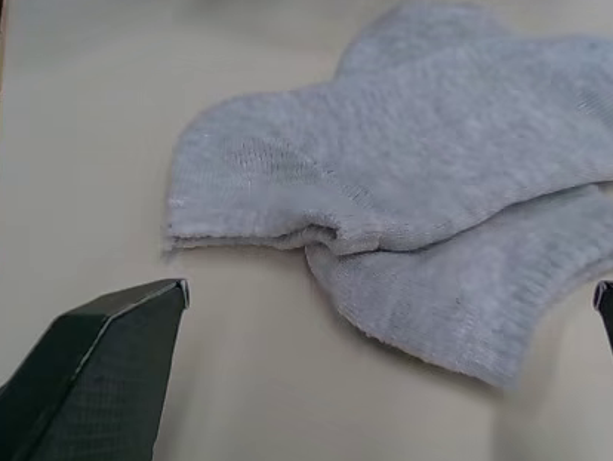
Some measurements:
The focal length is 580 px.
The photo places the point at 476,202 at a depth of 16 cm.
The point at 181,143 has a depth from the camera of 20 cm.
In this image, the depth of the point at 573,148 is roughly 17 cm.
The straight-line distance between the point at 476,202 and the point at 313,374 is 7 cm.
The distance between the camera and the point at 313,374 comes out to 14 cm.
